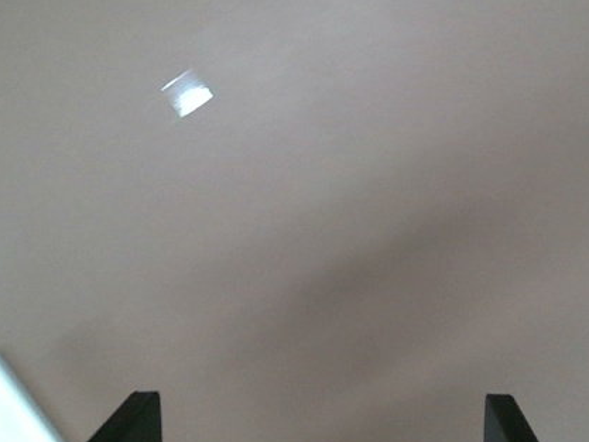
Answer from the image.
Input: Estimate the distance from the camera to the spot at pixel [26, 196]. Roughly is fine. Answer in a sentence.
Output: The distance from the camera to the spot at pixel [26, 196] comes out to 20 inches.
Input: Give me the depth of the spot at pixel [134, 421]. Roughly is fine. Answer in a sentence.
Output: From the viewpoint of this photo, the spot at pixel [134, 421] is 6 inches away.
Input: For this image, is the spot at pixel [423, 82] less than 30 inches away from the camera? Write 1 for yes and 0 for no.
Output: 1
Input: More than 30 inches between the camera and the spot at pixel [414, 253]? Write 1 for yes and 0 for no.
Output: 0
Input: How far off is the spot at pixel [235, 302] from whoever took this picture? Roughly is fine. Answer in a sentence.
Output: The depth of the spot at pixel [235, 302] is 21 inches.
